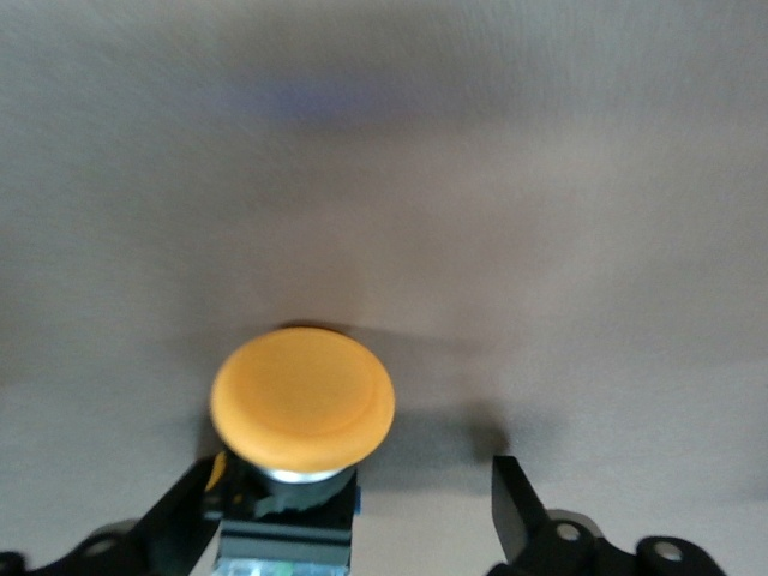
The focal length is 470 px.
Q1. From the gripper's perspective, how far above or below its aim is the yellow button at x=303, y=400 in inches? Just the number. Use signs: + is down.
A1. -1.8

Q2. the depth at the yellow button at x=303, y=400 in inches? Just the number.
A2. 3.9

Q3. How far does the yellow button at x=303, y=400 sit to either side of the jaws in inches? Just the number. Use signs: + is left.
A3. 0.3

